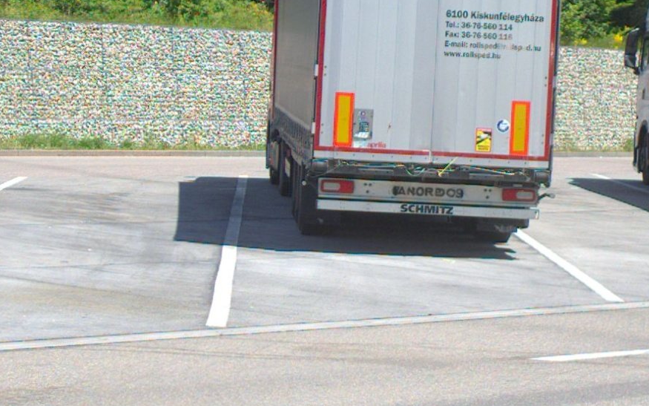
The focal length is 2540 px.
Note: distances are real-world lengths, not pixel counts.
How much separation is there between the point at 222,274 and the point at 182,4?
34.3 meters

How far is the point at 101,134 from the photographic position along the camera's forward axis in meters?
51.9

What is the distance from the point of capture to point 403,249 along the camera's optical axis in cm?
2746

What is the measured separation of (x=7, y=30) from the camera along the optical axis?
167 ft

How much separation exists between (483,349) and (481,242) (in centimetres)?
1173

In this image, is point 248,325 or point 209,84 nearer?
point 248,325

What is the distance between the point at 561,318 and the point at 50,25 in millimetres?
32350

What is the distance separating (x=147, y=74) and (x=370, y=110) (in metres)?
27.2

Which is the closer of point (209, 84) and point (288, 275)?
point (288, 275)

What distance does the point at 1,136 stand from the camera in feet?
166

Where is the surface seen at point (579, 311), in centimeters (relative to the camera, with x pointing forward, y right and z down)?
(2157, 216, 91)

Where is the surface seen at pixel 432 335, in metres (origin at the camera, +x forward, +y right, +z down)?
(18.70, 0.79, 0.96)

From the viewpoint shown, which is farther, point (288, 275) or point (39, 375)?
point (288, 275)

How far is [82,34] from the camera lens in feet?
172

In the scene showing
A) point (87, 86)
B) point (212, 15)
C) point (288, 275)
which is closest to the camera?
point (288, 275)

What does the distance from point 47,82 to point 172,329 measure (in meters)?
33.3

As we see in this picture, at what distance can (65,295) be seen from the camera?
2094cm

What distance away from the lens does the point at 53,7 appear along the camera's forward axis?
175 feet

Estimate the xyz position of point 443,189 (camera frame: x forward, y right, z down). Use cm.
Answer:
(2703, 126, -14)

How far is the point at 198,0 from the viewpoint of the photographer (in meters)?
58.2

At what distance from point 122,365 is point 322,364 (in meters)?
1.25

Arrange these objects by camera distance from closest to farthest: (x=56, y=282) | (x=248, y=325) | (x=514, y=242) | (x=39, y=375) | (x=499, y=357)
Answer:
1. (x=39, y=375)
2. (x=499, y=357)
3. (x=248, y=325)
4. (x=56, y=282)
5. (x=514, y=242)

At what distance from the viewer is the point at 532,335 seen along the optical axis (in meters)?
18.7
